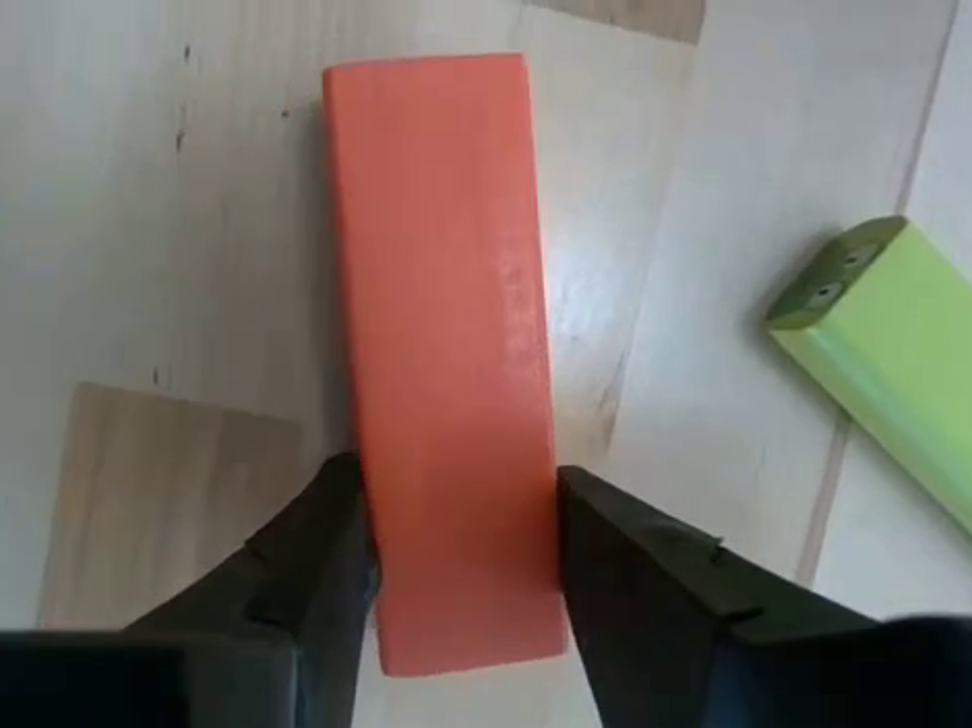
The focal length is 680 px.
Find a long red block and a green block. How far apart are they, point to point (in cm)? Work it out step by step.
Long red block: at (441, 334), depth ≈ 9.3 cm
Green block: at (937, 383), depth ≈ 10.3 cm
Gap in the image plane ≈ 7.8 cm
Depth gap = 10.3 − 9.3 = 1.0 cm
Total distance = √(gap in the image plane² + depth gap²) = √(7.8² + 1.0²) = 7.9 cm
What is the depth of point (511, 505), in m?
0.096
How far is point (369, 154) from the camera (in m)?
0.091
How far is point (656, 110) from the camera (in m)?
0.110
